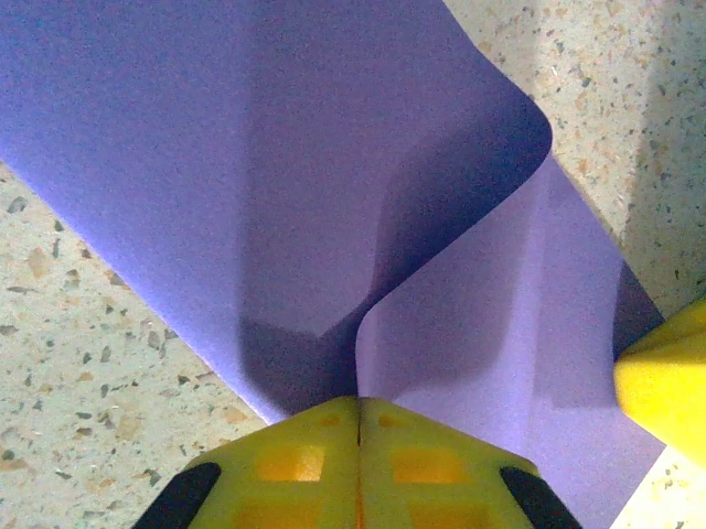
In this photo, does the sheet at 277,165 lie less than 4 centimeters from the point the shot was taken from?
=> no
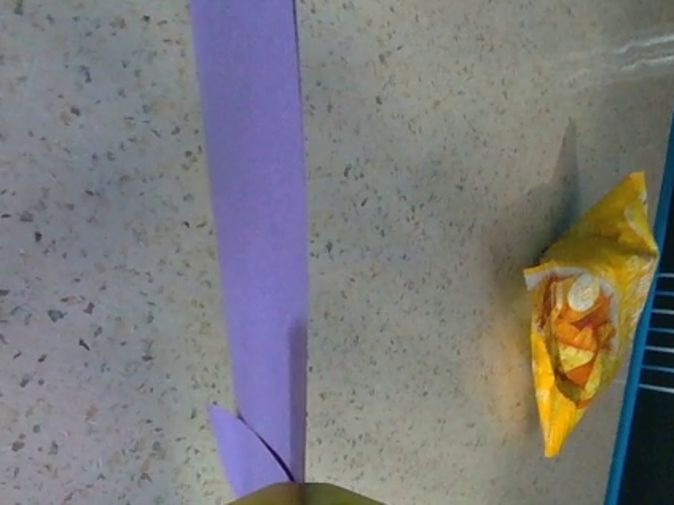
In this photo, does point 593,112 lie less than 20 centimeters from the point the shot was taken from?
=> no
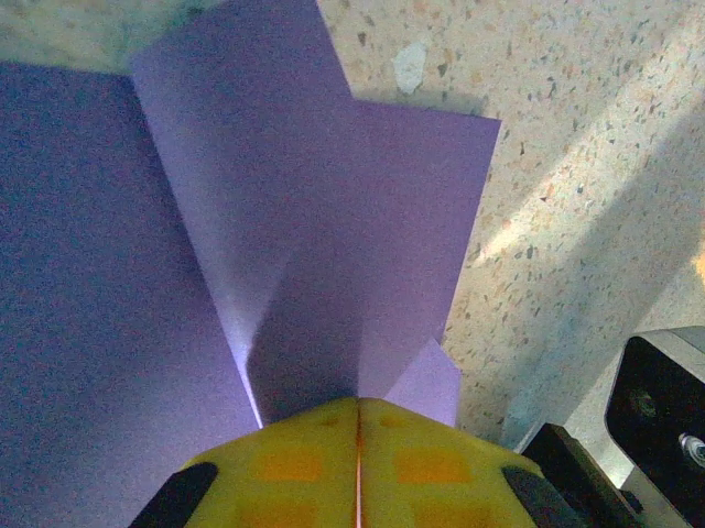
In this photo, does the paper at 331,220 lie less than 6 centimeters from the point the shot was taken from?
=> no
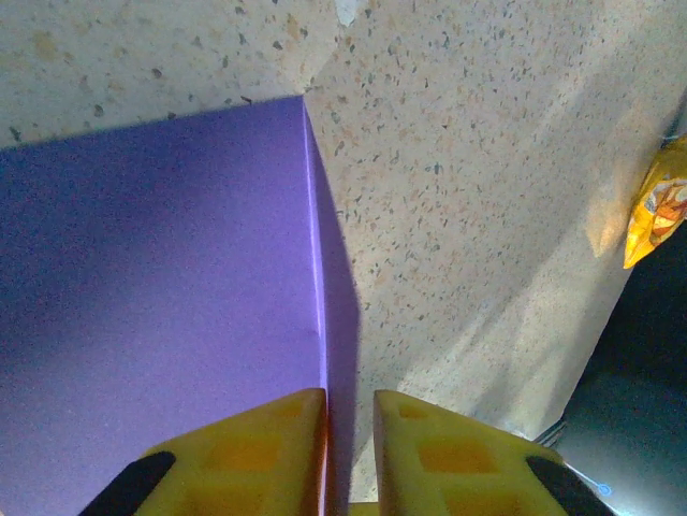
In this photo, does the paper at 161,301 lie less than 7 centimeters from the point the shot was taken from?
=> no
